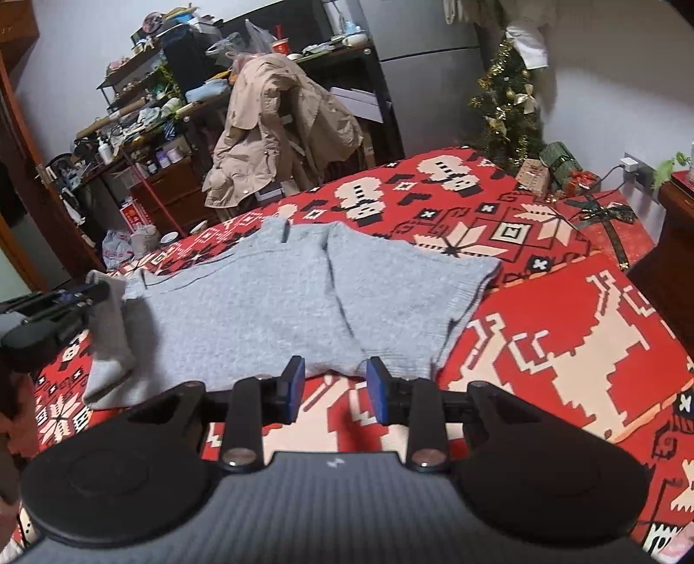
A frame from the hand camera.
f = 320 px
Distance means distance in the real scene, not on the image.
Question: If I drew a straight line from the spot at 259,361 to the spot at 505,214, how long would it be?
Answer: 0.285 metres.

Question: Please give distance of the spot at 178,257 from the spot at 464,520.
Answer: 0.551 metres.

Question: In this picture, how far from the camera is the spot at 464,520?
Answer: 0.038 metres.

